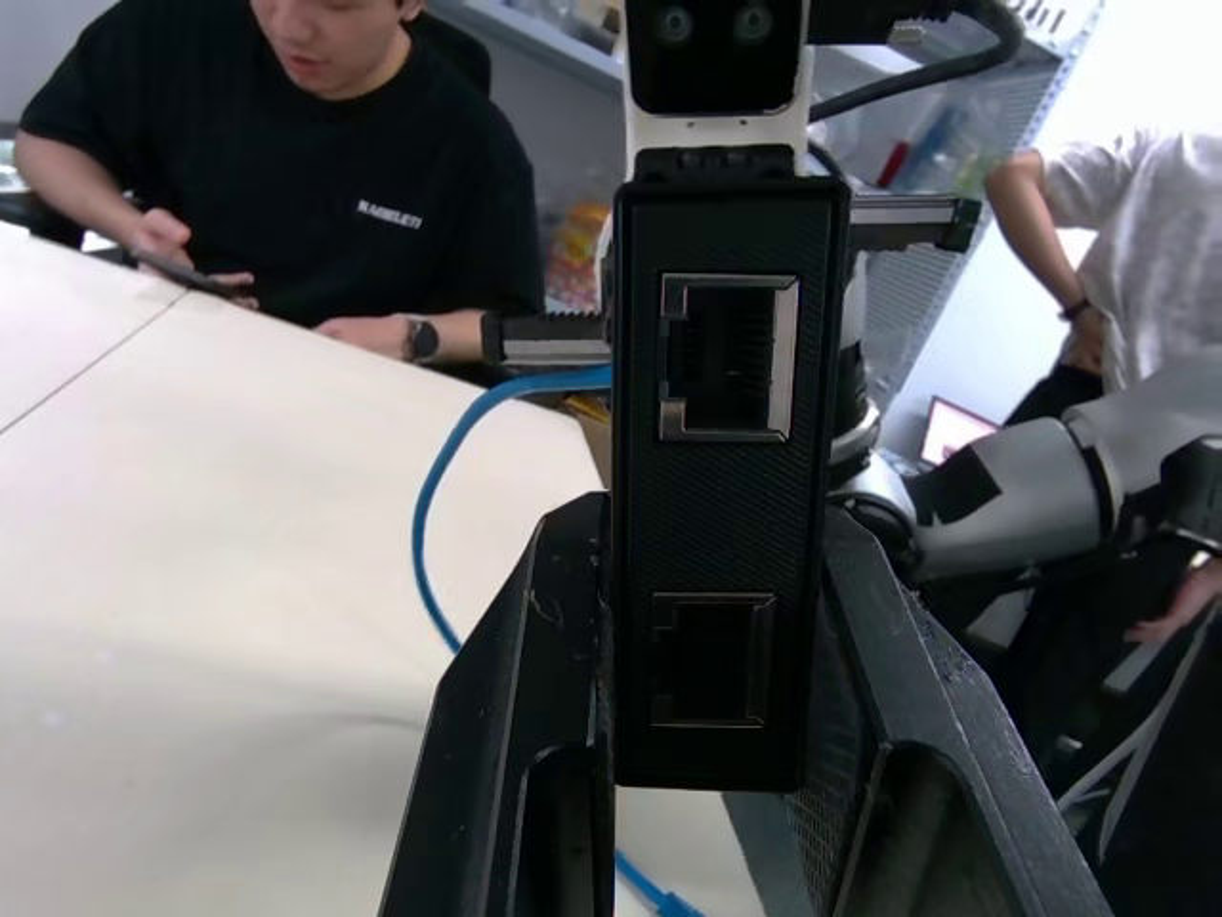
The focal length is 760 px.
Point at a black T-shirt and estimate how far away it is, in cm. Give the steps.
Location: (316, 165)
Opposite edges: (29, 105), (535, 224)
Size in pixels = sqrt((535 - 29)**2 + (224 - 105)**2) = 520 px
Physical size ~ 58.0 cm
Distance = focal length * physical size / size in pixels = 760 * 58.0 / 520 = 84.8 cm
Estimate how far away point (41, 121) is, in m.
0.834
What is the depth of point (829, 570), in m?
0.075
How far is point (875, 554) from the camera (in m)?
0.078
